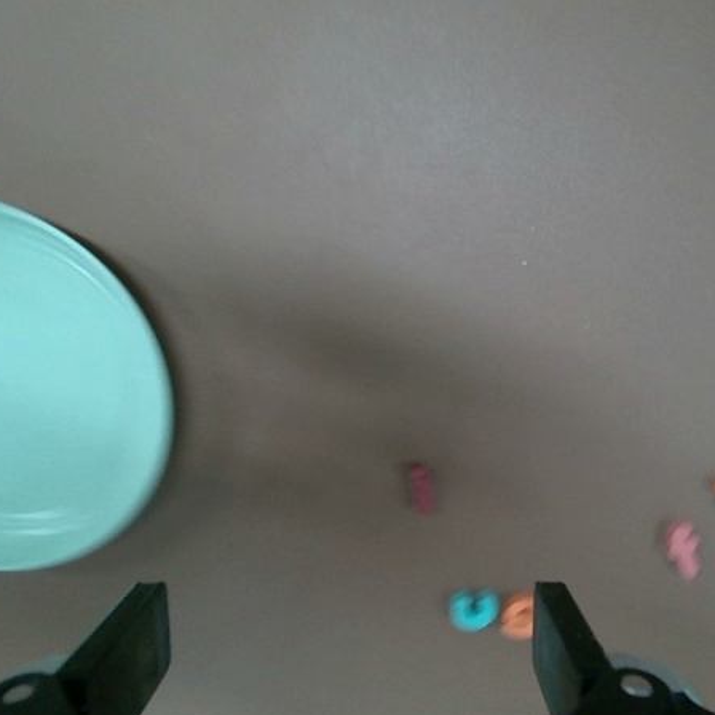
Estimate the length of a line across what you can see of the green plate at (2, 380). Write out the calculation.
Real span ≈ 19.2 cm
Edge pixels: (24, 211), (24, 570)
Span in pixels = 570 - 211 = 359 px
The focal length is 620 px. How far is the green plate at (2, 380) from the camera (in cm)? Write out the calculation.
Distance = focal length · real span / span in pixels = 620 · 19.2 / 359 = 33.2 cm
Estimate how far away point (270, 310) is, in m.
0.331
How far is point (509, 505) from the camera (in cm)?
35.6
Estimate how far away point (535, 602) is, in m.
0.144
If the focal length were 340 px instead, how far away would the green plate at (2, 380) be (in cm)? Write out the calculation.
Distance = focal length · real span / span in pixels = 340 · 19.2 / 359 = 18.2 cm
